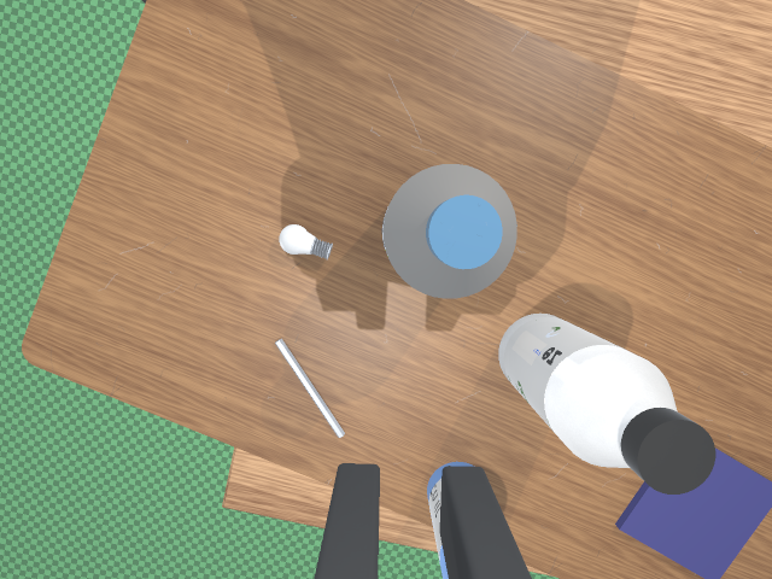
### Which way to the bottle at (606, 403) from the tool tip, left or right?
Right

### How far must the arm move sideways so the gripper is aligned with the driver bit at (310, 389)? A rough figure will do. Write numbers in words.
Left: six centimetres

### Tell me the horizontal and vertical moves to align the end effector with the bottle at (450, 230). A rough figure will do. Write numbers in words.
Right: two centimetres; up: nine centimetres

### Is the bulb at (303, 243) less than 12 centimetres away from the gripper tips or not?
No

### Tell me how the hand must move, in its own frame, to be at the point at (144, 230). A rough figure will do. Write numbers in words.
Left: seventeen centimetres; up: nine centimetres; forward: nineteen centimetres

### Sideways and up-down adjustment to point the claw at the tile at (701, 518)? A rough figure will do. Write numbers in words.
Right: twenty-two centimetres; down: twelve centimetres

